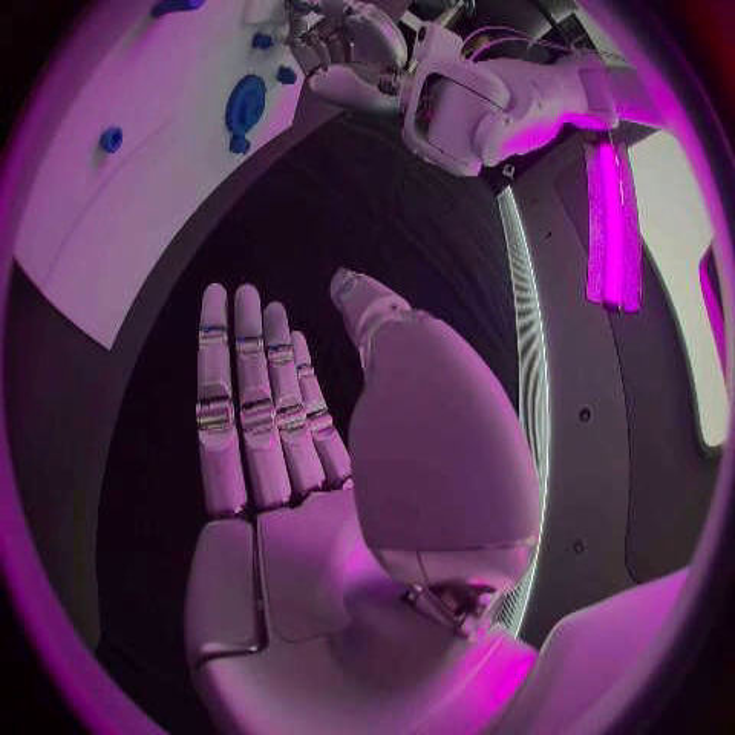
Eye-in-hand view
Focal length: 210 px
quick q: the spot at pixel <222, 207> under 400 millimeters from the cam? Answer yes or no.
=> yes
